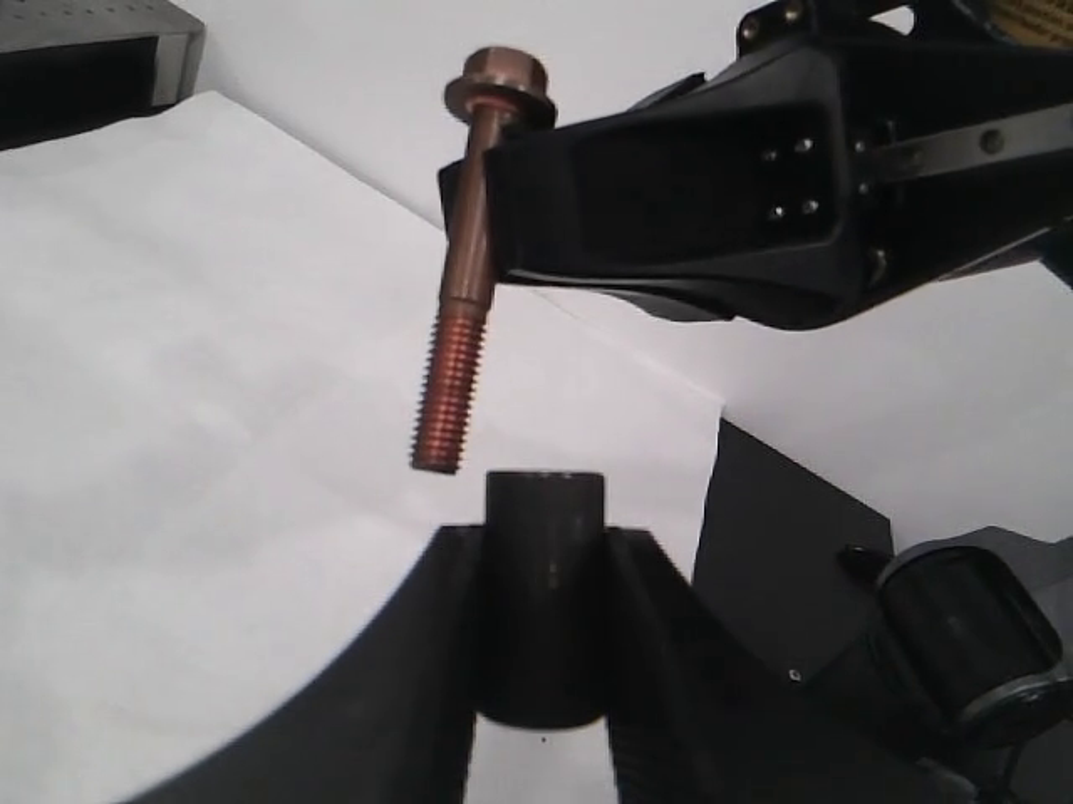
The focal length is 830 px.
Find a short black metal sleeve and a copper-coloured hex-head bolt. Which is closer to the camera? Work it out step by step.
Short black metal sleeve: at (545, 613), depth ≈ 10.5 cm
Copper-coloured hex-head bolt: at (455, 317), depth ≈ 13.6 cm
Comparison: 10.5 < 13.6
Closer: short black metal sleeve
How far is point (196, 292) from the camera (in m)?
0.563
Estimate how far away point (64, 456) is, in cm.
42.8
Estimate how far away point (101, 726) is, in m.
0.343
